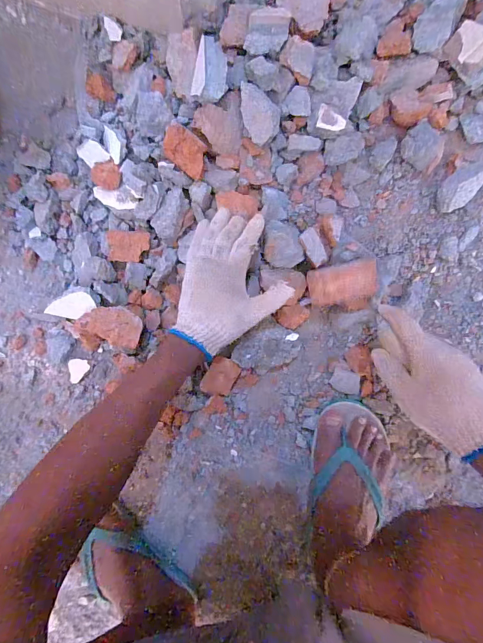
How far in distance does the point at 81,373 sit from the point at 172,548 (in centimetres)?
29.9

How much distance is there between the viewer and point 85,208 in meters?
0.49

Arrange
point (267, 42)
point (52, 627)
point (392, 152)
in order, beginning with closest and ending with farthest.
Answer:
point (267, 42) → point (392, 152) → point (52, 627)

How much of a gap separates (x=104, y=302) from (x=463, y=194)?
51.7 cm

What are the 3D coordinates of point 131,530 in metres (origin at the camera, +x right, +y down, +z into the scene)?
(-0.164, 0.311, 0.531)

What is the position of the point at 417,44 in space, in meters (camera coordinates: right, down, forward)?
(0.223, -0.352, 0.440)

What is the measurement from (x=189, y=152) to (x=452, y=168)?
0.36 m

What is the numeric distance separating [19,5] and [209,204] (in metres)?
0.39

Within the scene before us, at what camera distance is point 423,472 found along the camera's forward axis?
0.53 m

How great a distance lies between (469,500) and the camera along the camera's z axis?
20.07 inches

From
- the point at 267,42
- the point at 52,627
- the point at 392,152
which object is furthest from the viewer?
the point at 52,627

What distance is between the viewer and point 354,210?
49.3cm

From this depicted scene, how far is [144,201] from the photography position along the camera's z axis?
0.46 m

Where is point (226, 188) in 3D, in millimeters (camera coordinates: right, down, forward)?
(-21, -178, 466)

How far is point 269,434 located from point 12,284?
1.472 feet

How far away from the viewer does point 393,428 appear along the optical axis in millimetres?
525

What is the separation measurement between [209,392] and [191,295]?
0.15 metres

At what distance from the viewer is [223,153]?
452 mm

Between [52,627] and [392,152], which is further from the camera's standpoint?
[52,627]

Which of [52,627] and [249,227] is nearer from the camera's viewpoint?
[249,227]

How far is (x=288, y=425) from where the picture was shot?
535 millimetres

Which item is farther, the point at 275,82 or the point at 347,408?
the point at 347,408

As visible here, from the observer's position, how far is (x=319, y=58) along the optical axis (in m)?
0.42
